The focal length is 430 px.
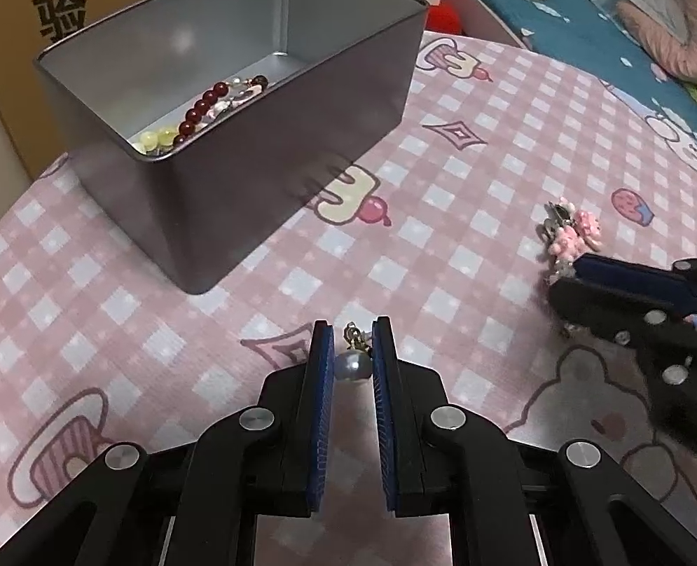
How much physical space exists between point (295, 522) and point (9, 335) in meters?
0.127

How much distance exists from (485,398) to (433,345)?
2.7 cm

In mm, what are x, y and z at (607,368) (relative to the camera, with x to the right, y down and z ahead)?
(108, 39, 157)

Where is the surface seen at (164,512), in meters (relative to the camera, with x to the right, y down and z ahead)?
(-0.035, 0.046, 0.070)

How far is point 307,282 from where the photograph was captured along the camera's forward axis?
162 mm

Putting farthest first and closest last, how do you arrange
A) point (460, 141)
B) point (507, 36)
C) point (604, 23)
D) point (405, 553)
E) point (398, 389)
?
point (604, 23)
point (507, 36)
point (460, 141)
point (405, 553)
point (398, 389)

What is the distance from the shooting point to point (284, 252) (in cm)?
16.7

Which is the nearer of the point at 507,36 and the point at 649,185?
the point at 649,185

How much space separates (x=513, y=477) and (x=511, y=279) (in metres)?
0.121

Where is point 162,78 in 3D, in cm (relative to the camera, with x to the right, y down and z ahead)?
(-9.1, -9.6, 17.8)

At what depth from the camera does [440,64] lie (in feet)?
0.818

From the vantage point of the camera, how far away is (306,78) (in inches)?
4.80

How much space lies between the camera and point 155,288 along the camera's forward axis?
15.2 centimetres

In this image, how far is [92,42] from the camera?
131 mm

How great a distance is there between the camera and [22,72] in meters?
0.576

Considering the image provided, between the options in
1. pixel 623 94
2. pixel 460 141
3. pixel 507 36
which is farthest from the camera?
pixel 507 36

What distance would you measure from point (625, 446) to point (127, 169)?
20.1cm

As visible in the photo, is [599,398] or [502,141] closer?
[599,398]

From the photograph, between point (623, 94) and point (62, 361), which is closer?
point (62, 361)

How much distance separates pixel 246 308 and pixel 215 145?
6.5 centimetres

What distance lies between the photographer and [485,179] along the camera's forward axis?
0.201m

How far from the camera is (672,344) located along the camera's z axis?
0.338ft

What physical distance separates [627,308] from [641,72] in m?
1.260
